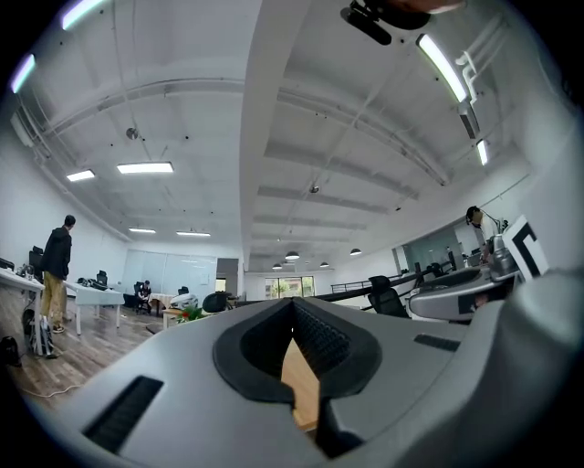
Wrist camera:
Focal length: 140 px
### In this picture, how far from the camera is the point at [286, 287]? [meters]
7.59 m

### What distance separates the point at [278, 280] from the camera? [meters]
7.69 m

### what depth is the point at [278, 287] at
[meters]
7.57 m

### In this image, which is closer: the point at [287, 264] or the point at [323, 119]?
the point at [323, 119]

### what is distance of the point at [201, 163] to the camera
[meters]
2.69 m

